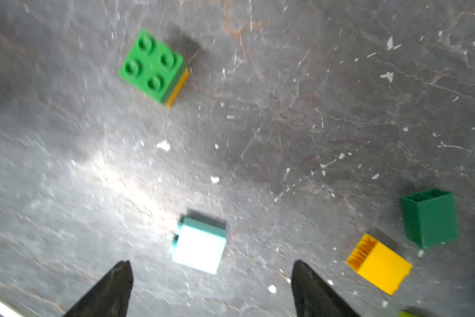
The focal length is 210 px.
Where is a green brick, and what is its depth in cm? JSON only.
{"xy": [428, 207], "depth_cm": 17.2}
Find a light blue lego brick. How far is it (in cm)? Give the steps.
Location: (198, 249)
Edges: (177, 238), (222, 253)
Span in pixels = sqrt((222 - 177)^2 + (253 - 238)^2) = 47 px
Real span ≈ 4.0 cm
Depth = focal length * real span / span in pixels = 210 * 4.0 / 47 = 17.9 cm
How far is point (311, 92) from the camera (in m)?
0.174
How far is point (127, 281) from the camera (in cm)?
8.9
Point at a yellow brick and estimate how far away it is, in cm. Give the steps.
Location: (382, 267)
Edges: (368, 280), (389, 249)
Span in pixels = sqrt((389 - 368)^2 + (280 - 249)^2) = 37 px
Real span ≈ 3.1 cm
Depth = focal length * real span / span in pixels = 210 * 3.1 / 37 = 17.6 cm
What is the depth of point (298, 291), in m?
0.088
